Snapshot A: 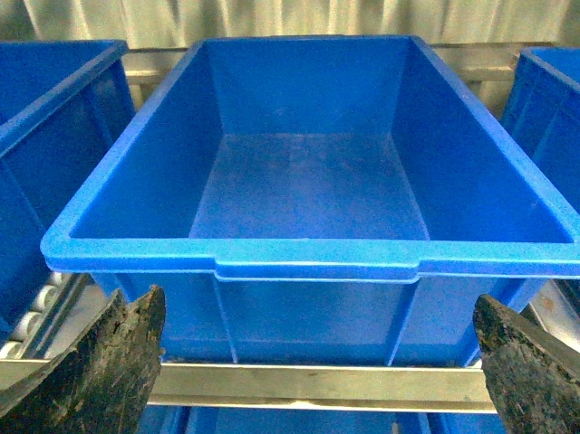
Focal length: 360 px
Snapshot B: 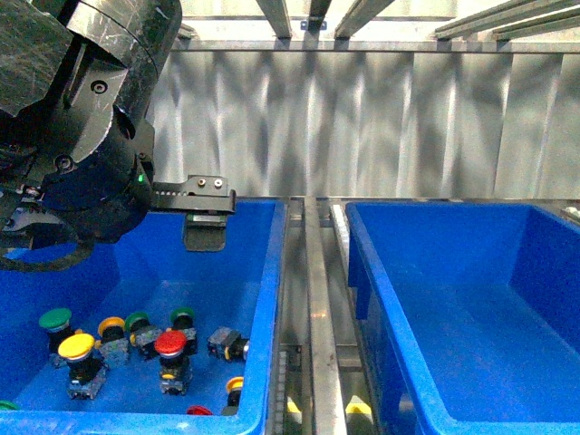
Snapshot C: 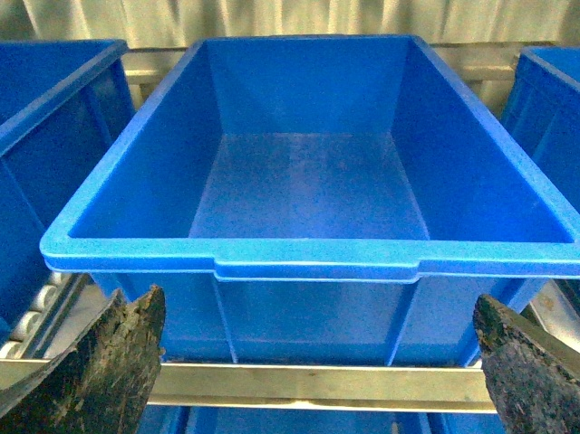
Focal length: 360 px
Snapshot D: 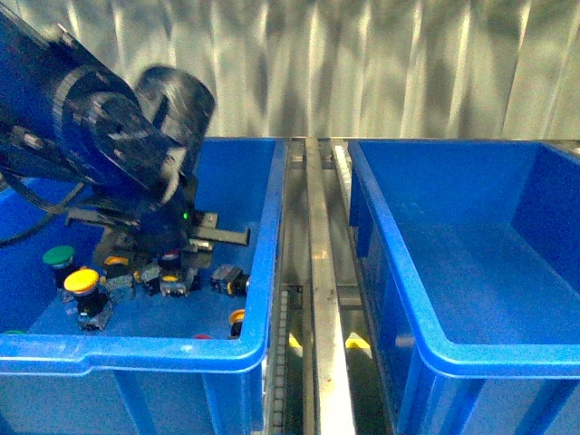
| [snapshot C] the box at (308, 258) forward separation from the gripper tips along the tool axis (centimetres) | 9 |
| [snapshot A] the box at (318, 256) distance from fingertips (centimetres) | 11 |
